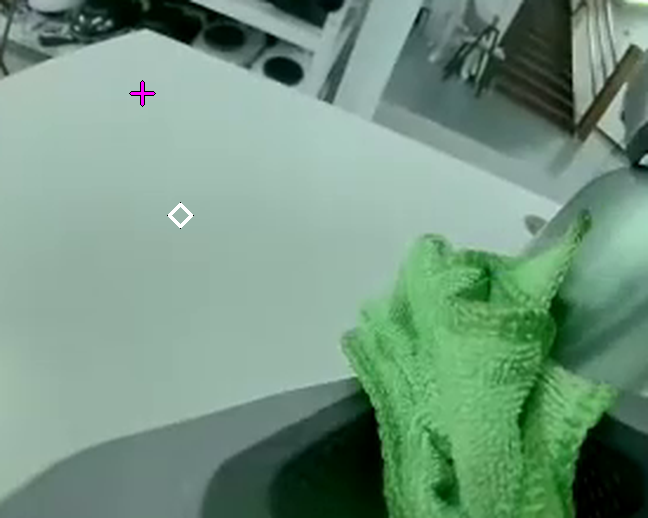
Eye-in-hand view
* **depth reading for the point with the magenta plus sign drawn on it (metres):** 0.291
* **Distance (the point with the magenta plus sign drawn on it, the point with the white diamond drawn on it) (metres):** 0.153
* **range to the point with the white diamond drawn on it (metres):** 0.218
